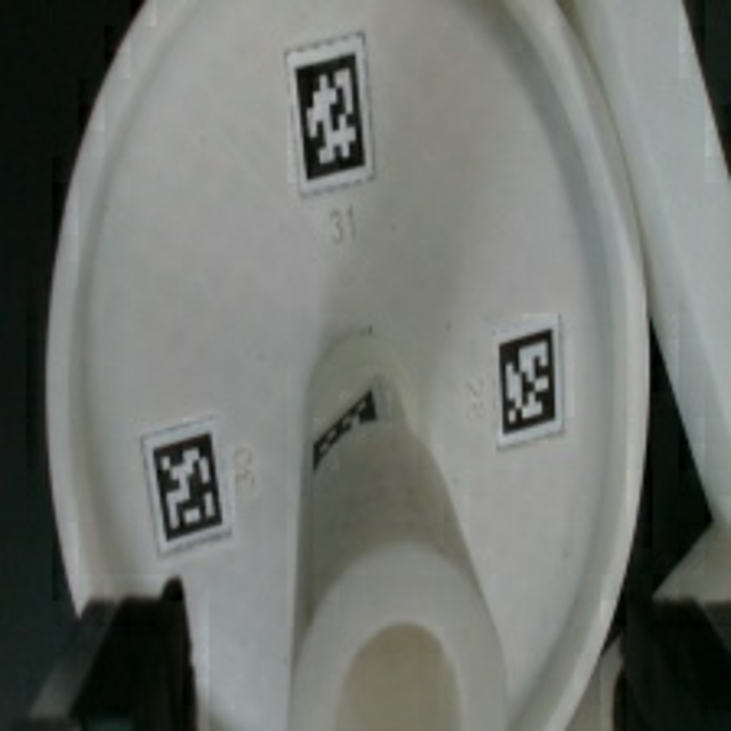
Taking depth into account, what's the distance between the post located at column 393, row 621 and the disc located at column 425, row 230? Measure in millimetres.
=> 98 millimetres
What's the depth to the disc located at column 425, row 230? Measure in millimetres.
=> 175 millimetres
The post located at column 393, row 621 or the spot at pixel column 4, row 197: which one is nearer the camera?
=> the post located at column 393, row 621
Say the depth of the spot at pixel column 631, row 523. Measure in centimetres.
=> 18.9 centimetres
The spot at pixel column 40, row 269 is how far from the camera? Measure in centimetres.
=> 16.9 centimetres
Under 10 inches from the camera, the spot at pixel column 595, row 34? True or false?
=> true
